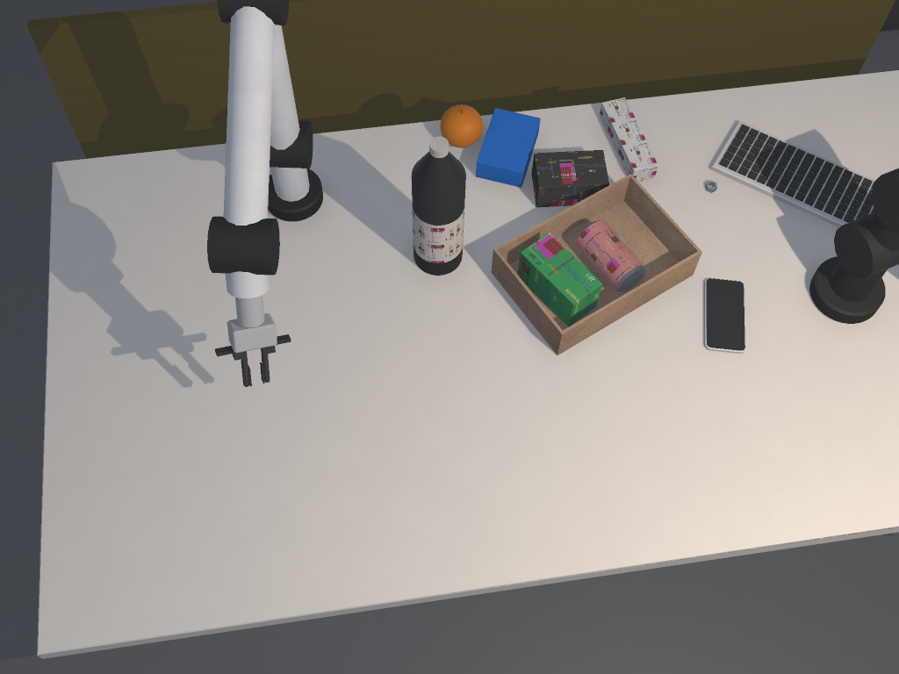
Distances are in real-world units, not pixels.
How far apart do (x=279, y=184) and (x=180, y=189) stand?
0.714 ft

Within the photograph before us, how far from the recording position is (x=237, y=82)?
1.502 metres

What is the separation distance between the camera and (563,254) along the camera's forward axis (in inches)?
72.06

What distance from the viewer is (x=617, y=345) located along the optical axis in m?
1.838

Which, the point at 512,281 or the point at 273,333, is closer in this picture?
the point at 273,333

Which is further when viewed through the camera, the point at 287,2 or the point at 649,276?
the point at 649,276

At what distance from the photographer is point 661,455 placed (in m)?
1.741

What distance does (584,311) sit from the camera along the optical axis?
72.68 inches

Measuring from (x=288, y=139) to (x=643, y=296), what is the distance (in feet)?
2.166

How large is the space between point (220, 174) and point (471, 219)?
1.568ft

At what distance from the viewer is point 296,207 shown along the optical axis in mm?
1924

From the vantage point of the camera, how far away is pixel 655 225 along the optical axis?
6.320 feet

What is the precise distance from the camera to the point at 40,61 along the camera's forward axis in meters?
3.299

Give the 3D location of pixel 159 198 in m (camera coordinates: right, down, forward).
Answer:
(-0.535, -0.255, 1.972)

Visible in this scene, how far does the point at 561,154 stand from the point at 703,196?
281 mm

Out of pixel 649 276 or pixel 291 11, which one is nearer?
pixel 649 276

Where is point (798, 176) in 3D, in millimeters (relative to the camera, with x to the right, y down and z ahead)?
(652, -299, 1997)
